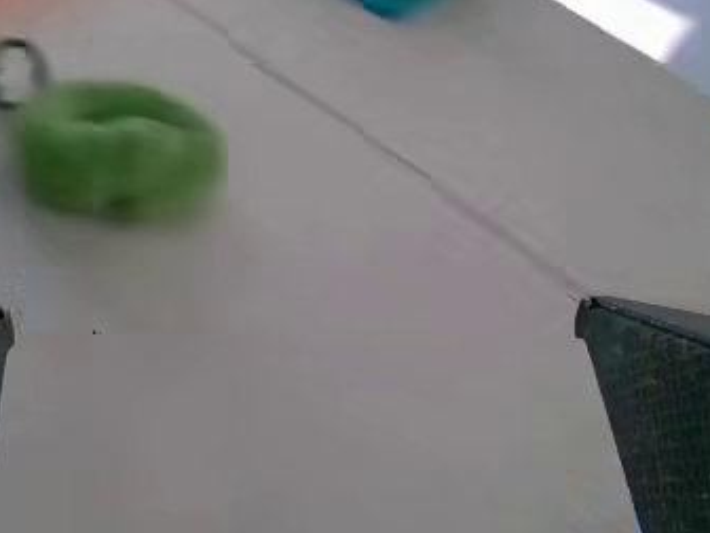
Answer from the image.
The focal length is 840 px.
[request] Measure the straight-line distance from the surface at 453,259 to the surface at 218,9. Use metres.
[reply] 0.179
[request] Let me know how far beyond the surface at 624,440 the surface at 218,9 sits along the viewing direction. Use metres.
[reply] 0.303
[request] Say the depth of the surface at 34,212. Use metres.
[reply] 0.232
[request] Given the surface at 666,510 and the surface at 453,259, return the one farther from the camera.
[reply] surface at 453,259
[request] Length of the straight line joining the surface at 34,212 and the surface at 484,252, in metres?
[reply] 0.172
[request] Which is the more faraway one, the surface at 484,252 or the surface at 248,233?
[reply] surface at 484,252
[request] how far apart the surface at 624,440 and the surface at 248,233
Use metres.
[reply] 0.185
